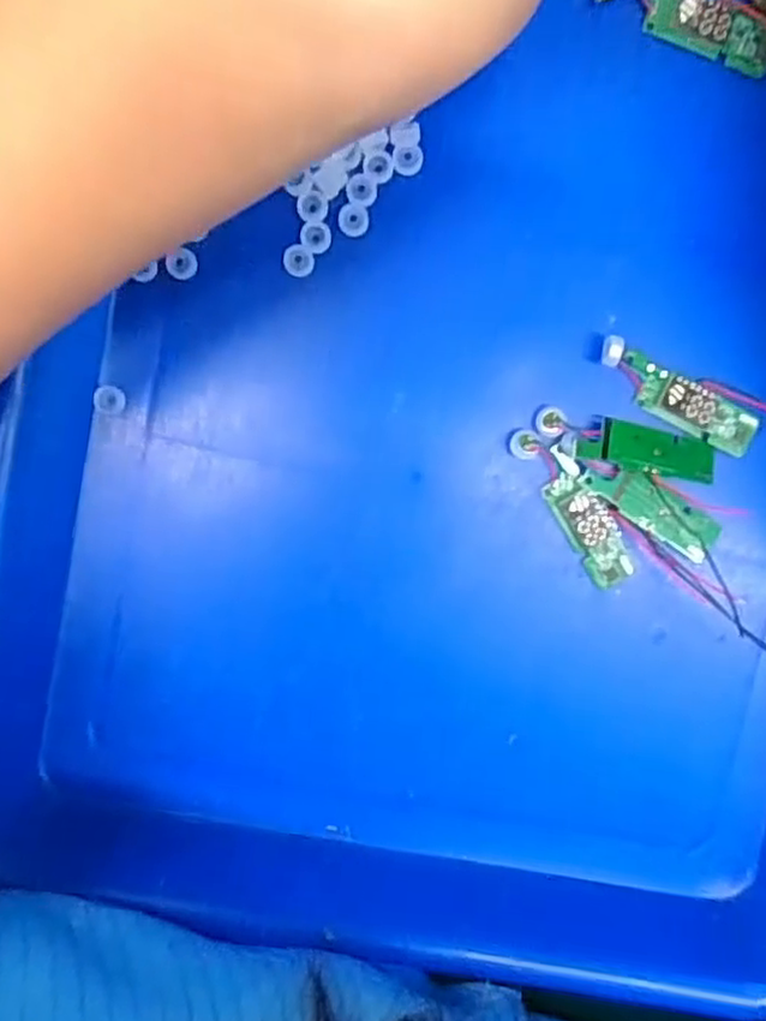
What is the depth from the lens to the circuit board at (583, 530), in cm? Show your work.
Opposite edges: (560, 473), (622, 581)
Physical size across the line of sight ≈ 3.4 cm
Size in pixels = √((622 - 560)² + (581 - 473)²) = 125 px
Focal length ≈ 790 px
Depth = focal length × physical size / size in pixels = 790 × 3.4 / 125 = 21.5 cm
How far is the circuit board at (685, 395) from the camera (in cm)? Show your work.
Opposite edges: (621, 360), (757, 433)
Physical size across the line of sight ≈ 4.2 cm
Size in pixels = √((757 - 621)² + (433 - 360)²) = 154 px
Depth = focal length × physical size / size in pixels = 790 × 4.2 / 154 = 21.5 cm
